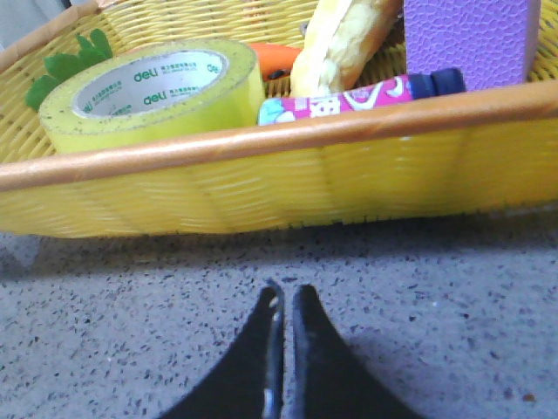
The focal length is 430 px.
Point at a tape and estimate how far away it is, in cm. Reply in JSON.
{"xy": [153, 92], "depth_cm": 26.3}
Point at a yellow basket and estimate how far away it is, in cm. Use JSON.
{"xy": [262, 139], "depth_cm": 12.4}
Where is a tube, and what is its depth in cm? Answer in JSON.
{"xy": [361, 96], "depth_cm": 16.7}
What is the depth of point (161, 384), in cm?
14.9
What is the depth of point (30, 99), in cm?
27.9
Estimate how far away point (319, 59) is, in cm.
24.6
